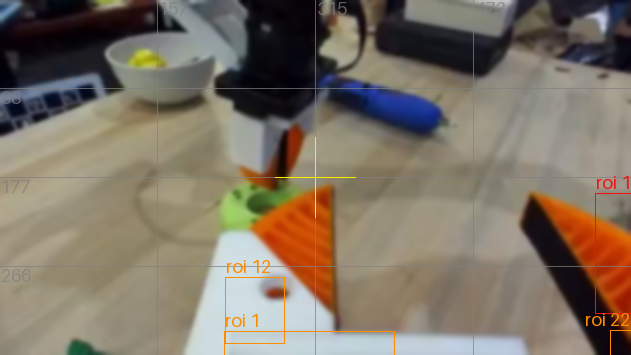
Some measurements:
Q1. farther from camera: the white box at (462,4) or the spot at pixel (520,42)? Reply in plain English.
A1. Of the white box at (462,4) and the spot at pixel (520,42), the camera is farther from the spot at pixel (520,42).

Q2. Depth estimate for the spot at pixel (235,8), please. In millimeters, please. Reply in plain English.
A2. The spot at pixel (235,8) sits 374 millimeters from the camera.

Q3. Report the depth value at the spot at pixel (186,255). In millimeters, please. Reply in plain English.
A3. The range from the camera to the spot at pixel (186,255) is 390 millimeters.

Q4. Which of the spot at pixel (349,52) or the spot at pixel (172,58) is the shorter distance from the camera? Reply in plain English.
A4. Of the two, the spot at pixel (349,52) and the spot at pixel (172,58), the one nearest the camera is the spot at pixel (172,58).

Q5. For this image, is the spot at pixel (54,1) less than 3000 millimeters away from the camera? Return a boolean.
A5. True

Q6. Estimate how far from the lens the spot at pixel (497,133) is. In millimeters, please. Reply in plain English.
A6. Along the camera's viewing axis, the spot at pixel (497,133) is 590 millimeters out.

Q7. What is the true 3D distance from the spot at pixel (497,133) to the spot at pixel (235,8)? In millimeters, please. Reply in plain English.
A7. The real-world distance between the spot at pixel (497,133) and the spot at pixel (235,8) is approximately 400 millimeters.

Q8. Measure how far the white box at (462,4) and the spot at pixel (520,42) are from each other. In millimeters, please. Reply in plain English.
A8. The spot at pixel (520,42) lies at a distance from the white box at (462,4) of about 259 millimeters.

